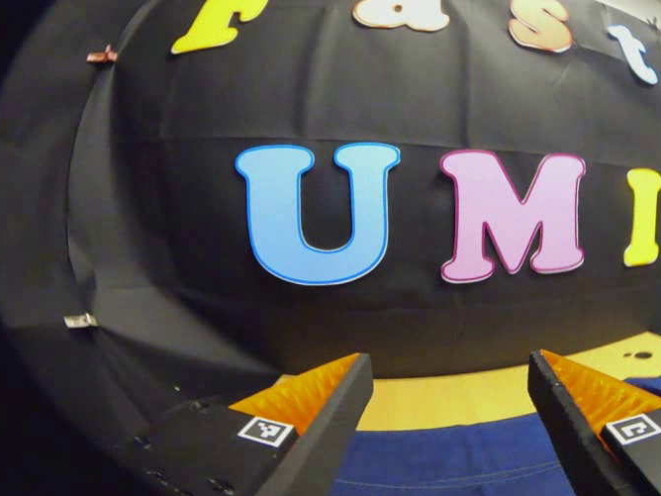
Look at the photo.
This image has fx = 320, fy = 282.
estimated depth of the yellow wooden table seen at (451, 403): 22.3 inches.
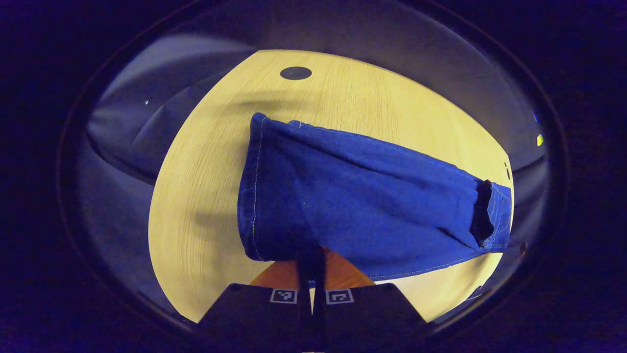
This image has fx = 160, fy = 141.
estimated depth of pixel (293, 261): 4.0 inches.
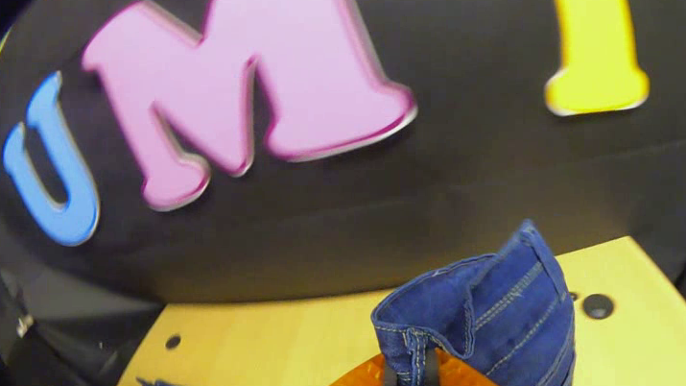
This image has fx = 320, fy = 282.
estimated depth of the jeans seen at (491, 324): 5.2 inches.
